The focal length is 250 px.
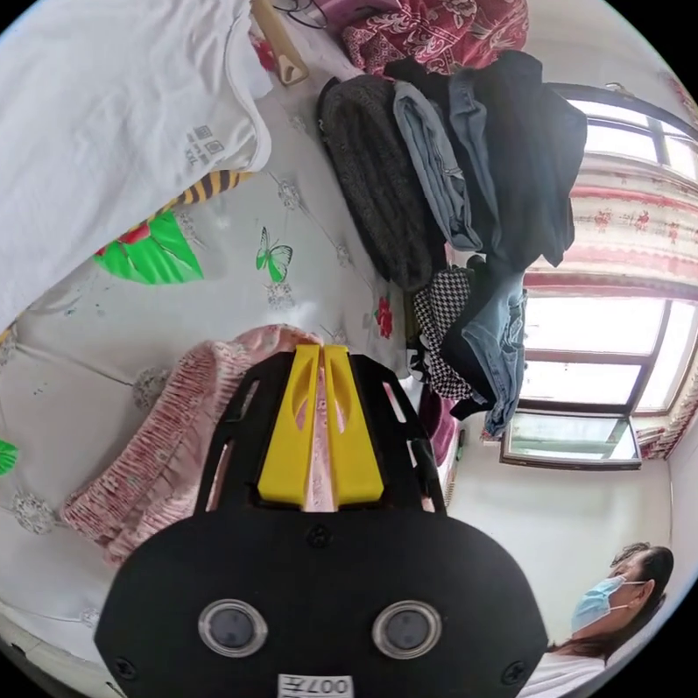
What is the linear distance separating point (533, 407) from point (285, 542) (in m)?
3.317

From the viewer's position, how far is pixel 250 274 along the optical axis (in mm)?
244

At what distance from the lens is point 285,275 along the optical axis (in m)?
0.290

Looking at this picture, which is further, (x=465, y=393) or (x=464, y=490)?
(x=464, y=490)

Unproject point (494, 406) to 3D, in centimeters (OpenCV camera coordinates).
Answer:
(37.5, 14.7, 56.4)

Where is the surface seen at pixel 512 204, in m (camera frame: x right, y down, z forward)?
(0.332, -0.281, 0.380)

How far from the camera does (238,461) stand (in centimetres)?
6.5

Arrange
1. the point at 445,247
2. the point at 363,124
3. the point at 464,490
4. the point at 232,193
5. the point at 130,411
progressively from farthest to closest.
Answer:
the point at 464,490 > the point at 445,247 > the point at 363,124 > the point at 232,193 > the point at 130,411

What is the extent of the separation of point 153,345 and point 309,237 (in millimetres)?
249

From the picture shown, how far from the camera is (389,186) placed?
1.275ft

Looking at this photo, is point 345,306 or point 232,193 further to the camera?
point 345,306

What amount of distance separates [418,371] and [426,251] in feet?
1.164

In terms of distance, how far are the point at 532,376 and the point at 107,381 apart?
3.187m

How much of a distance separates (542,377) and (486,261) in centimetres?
255.3

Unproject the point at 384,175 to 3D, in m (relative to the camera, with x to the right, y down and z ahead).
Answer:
(0.070, -0.306, 0.374)

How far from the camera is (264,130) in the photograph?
5.42 inches

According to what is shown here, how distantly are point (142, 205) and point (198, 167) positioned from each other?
1.75 inches

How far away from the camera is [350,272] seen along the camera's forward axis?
0.428 metres

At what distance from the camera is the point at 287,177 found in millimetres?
276

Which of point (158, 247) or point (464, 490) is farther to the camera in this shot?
point (464, 490)

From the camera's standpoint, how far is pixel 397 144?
0.321m

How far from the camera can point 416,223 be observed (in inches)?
17.80

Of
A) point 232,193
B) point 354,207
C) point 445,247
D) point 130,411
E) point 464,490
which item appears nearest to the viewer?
point 130,411
